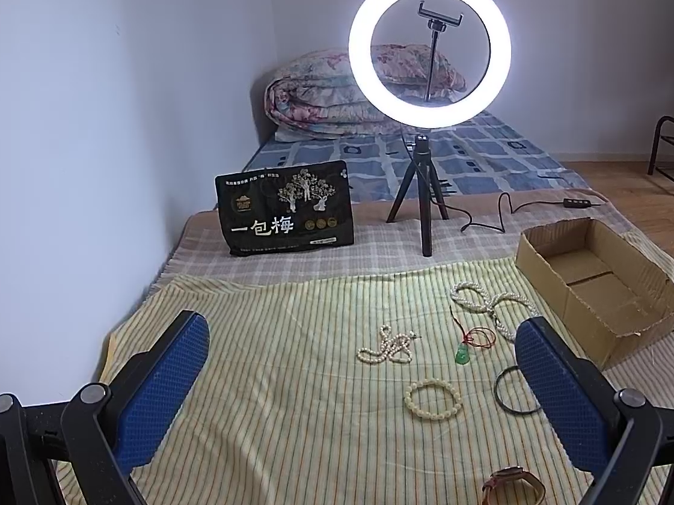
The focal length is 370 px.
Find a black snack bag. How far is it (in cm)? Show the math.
Position in the image: (298, 207)
Edge pixels: (219, 216), (350, 202)
Span in the image = sqrt((350 - 219)**2 + (216 - 202)**2) = 132 px
Actual span ~ 23.2 cm
Depth = focal length * actual span / span in the image = 370 * 23.2 / 132 = 65.0 cm
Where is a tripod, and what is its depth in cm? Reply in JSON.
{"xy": [422, 166], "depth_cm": 63.2}
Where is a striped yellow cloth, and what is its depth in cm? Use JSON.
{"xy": [295, 459], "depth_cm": 30.5}
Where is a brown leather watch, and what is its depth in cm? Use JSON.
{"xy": [512, 473], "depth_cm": 25.2}
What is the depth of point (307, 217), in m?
0.64
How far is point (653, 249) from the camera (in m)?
0.54
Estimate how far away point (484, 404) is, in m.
0.35
